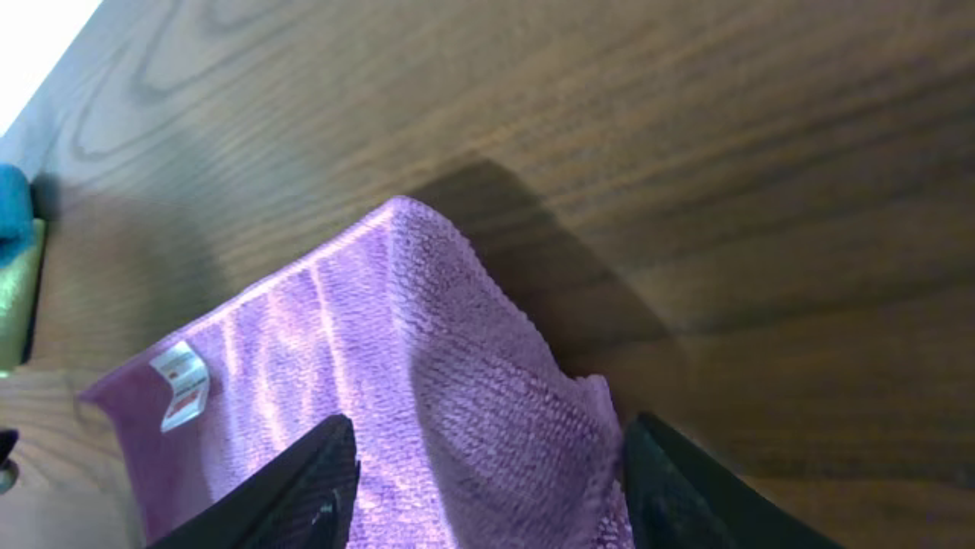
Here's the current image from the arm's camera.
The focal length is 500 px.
(1) Which way is the white tag at <180, 366> from the gripper, left or right?
Solution: left
(2) From the wrist camera, does the purple cloth at <377, 334> show up left or right of the gripper?
Solution: left
(3) Would a 0.2 metres advance of the TCP along its approach vector fall short of the white tag at <180, 366>? Return a boolean.
Solution: false
(4) How far ahead of the fingertips is the purple cloth at <377, 334>, measured along the gripper's pointing direction? (Unit: m) Just the number.
Solution: 0.06
